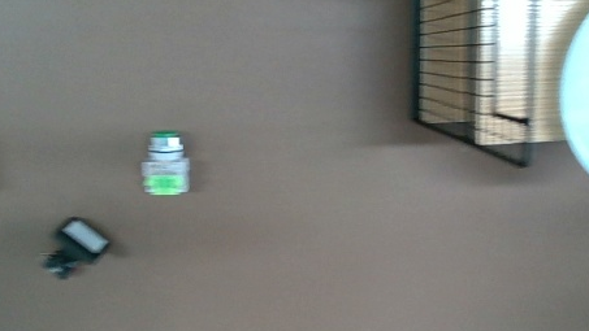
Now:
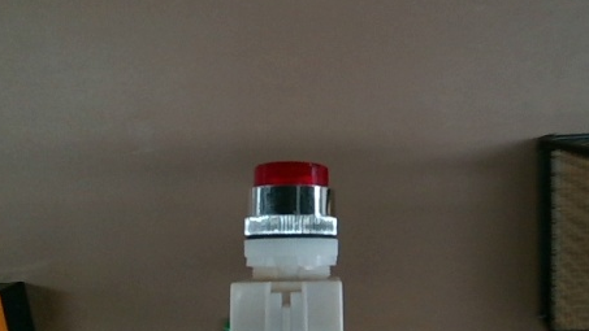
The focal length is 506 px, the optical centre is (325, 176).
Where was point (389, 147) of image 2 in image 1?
out of view
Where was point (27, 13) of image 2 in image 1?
out of view
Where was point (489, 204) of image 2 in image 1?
[374, 22]
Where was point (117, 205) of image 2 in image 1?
[38, 24]
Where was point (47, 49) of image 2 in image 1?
out of view
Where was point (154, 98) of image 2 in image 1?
out of view
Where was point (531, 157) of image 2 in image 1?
out of view
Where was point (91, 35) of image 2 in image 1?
out of view
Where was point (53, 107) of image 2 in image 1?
out of view
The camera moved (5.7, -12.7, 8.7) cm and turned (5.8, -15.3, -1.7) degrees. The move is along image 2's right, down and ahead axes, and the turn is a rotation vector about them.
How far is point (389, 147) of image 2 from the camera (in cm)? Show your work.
In image 1: out of view, so can't triangulate
Depth ≈ 42.1 cm
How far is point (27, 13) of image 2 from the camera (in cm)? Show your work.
In image 1: out of view, so can't triangulate
Depth ≈ 45.0 cm
